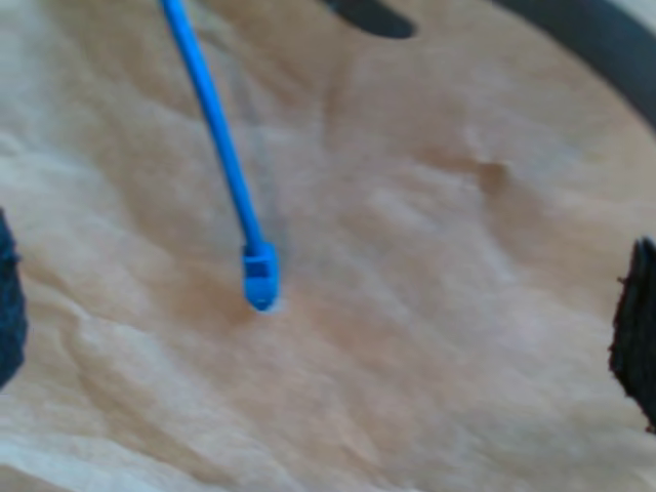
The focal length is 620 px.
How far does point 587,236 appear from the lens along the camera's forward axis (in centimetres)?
25.8

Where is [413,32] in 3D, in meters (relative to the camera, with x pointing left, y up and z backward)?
(-0.028, 0.076, -0.225)

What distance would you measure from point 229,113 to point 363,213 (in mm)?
66

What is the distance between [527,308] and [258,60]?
0.151 m

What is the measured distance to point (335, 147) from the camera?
0.243 m

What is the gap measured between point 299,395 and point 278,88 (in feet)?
0.428

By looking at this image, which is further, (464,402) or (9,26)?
(464,402)

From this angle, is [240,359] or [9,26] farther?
[240,359]

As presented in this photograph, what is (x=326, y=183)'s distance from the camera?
0.250m

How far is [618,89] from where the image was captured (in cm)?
23.4

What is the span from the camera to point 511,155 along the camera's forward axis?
0.803 feet

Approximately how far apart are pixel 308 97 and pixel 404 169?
4.7cm

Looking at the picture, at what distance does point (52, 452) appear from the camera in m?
0.271

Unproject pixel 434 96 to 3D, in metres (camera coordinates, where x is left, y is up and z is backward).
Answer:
(-0.037, 0.055, -0.235)

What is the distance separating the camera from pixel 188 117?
233mm

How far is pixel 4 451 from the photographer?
0.877 ft

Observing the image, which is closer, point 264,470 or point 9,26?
point 9,26
